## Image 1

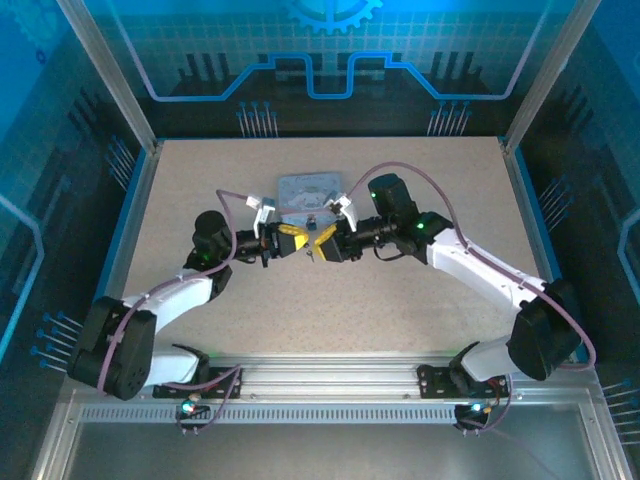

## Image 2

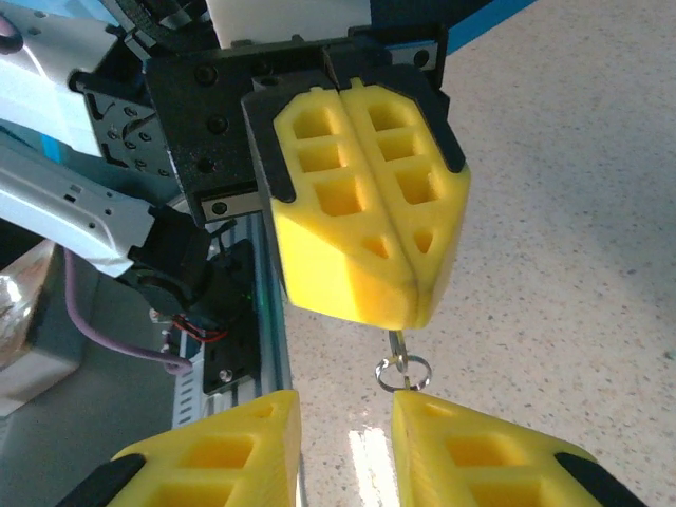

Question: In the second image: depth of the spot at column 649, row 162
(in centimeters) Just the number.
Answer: 33.9

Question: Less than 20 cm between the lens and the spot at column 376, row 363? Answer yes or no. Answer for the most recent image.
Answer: no

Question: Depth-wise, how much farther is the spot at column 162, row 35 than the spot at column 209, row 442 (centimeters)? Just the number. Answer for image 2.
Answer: 11.1

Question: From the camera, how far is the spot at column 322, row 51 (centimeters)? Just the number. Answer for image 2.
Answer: 12.7

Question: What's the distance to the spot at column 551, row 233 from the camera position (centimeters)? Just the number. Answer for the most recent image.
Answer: 34.8

